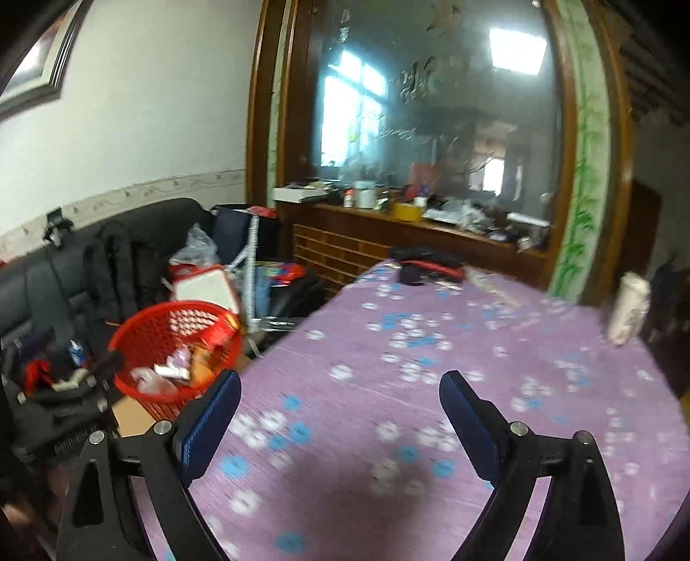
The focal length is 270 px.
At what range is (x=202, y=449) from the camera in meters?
0.07

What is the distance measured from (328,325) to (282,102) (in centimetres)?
118.3

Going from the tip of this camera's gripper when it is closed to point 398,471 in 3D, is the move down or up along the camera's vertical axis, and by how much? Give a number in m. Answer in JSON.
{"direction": "down", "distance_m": 0.132}

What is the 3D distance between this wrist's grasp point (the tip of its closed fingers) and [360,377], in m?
0.21

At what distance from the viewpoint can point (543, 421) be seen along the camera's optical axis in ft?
0.81

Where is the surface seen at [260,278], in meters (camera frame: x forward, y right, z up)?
(1.055, -0.329, 0.078)

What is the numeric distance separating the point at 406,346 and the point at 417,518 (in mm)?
260

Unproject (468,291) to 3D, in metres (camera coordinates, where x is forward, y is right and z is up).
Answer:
(0.590, 0.312, 0.016)

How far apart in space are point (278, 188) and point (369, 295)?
0.89m

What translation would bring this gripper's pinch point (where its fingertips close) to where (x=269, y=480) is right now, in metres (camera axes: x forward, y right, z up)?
(0.066, -0.067, -0.132)

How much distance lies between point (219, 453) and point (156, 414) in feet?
0.39

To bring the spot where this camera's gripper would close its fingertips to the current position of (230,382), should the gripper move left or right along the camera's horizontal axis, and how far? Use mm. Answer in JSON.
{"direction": "left", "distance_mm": 46}

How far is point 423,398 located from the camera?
301mm

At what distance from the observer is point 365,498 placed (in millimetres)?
187

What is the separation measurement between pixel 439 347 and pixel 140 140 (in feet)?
5.01

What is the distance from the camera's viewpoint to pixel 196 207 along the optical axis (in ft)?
3.62

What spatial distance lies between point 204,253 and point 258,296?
0.32 m

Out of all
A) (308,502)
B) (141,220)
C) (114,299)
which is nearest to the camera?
(308,502)

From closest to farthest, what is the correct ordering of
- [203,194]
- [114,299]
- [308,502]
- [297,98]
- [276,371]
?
[308,502]
[276,371]
[114,299]
[297,98]
[203,194]

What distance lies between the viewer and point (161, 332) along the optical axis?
1.202 feet

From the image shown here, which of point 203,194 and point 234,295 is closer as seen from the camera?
point 234,295

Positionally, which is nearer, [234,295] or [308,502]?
[308,502]

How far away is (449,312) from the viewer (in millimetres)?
495

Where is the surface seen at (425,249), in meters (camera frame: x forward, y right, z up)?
(0.678, 0.229, 0.130)

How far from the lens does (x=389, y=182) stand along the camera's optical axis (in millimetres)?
1053

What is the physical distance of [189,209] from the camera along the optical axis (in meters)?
1.08

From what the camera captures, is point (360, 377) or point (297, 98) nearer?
point (360, 377)
